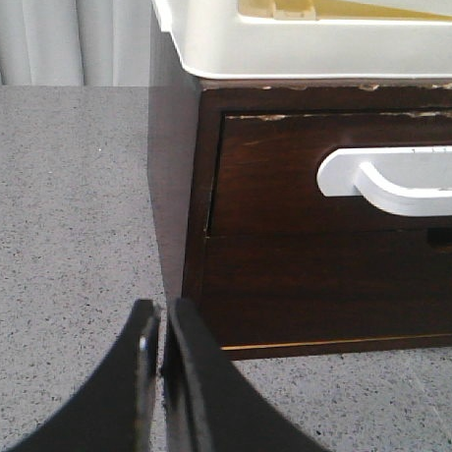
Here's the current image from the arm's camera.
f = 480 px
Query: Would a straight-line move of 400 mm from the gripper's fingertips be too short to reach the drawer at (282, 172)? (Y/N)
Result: N
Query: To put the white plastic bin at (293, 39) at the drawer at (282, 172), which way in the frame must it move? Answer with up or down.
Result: Down
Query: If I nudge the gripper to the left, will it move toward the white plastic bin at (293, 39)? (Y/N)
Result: N
